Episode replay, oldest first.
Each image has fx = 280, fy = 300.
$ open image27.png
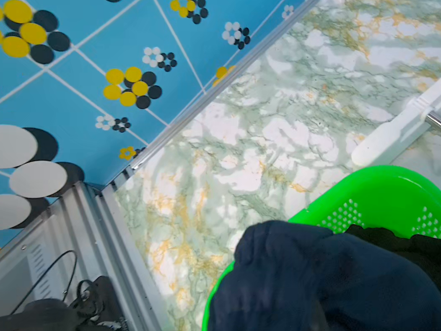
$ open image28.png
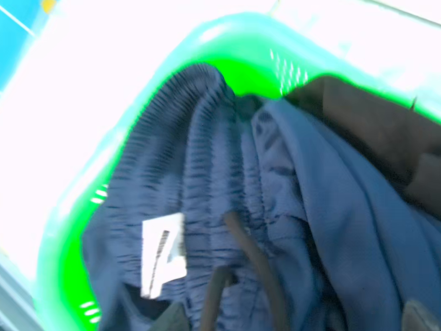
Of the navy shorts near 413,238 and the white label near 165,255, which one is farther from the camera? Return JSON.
{"result": "white label"}
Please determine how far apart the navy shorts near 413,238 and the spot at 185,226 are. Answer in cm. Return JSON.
{"result_cm": 10.9}
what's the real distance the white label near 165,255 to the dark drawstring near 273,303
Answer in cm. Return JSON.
{"result_cm": 6.2}
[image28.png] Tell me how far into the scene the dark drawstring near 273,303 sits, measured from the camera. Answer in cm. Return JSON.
{"result_cm": 11.6}
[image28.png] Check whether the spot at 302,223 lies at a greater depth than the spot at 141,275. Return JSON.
{"result": false}
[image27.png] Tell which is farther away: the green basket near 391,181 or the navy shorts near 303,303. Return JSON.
{"result": "green basket"}
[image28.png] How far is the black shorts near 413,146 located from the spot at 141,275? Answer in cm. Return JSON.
{"result_cm": 15.8}
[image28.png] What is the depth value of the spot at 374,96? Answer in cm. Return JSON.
{"result_cm": 15.2}
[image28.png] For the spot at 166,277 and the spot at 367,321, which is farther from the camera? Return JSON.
{"result": "spot at 166,277"}
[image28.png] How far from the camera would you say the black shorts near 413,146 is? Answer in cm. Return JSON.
{"result_cm": 13.5}
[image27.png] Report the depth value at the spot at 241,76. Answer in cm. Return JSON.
{"result_cm": 57.5}
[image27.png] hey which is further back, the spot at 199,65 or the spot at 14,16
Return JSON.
{"result": "spot at 199,65"}
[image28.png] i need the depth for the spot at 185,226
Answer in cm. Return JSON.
{"result_cm": 15.3}
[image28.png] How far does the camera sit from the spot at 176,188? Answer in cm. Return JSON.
{"result_cm": 16.8}
